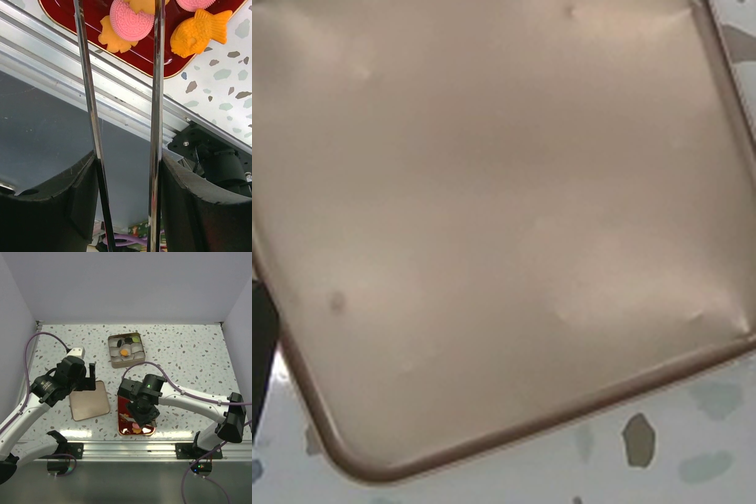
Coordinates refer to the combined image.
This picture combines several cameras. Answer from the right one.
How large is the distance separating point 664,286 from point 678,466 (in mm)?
69

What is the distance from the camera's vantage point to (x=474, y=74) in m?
0.34

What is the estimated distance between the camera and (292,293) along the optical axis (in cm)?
35.8

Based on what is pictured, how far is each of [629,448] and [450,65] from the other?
0.517 ft

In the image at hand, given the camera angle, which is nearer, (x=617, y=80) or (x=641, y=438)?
(x=617, y=80)

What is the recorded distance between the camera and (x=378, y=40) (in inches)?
13.54

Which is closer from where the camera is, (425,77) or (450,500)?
(425,77)

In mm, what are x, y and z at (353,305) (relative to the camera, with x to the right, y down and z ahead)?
(-53, 19, 359)

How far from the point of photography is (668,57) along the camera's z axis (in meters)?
0.34

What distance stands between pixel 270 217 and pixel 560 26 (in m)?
0.12

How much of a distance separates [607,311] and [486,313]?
44 millimetres

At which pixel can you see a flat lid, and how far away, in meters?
[489,173], 0.350 meters

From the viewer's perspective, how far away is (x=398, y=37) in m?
0.34

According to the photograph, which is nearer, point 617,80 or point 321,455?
point 617,80

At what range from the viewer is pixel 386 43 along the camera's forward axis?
1.129 ft

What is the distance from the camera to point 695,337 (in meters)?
0.36

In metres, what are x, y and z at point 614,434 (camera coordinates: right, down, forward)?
(0.042, 0.067, 0.366)

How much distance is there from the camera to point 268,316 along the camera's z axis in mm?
154
